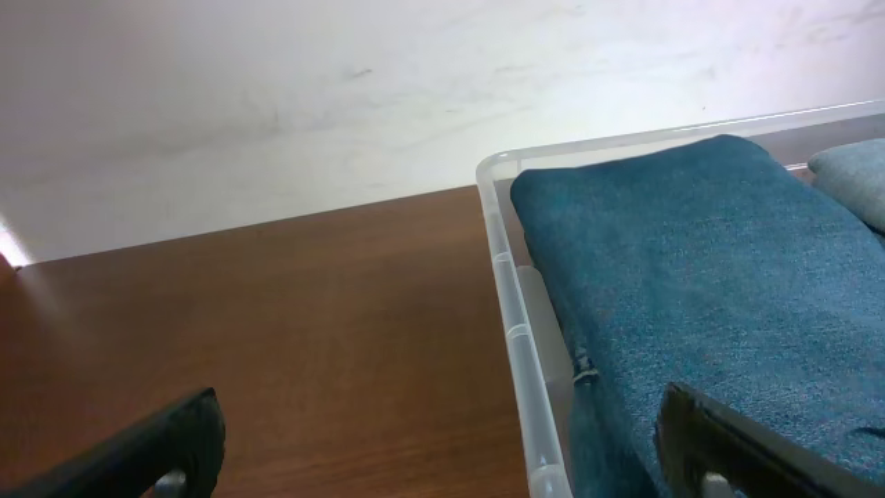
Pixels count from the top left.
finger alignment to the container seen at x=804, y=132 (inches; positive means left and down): [-10.1, -0.3]
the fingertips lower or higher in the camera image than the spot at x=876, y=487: higher
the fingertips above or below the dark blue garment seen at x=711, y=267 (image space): below
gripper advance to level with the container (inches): 9.8
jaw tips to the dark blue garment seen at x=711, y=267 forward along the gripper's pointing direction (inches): 4.3
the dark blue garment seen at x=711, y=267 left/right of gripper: right
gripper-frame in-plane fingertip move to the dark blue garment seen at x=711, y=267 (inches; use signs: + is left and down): [-4.8, 1.0]
